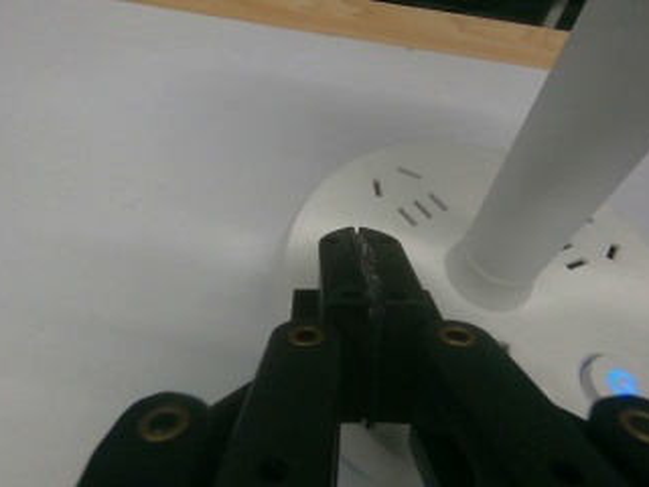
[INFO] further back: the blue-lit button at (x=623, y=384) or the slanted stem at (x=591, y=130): The blue-lit button
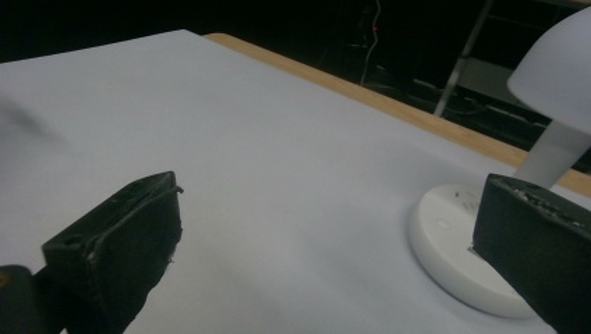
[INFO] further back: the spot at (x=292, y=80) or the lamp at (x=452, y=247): The spot at (x=292, y=80)
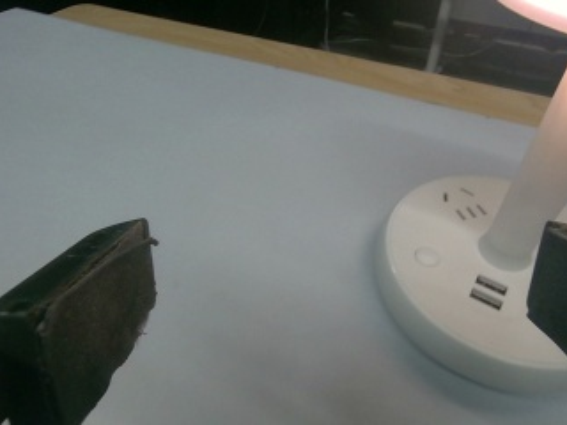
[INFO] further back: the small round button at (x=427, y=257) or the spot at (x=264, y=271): The spot at (x=264, y=271)
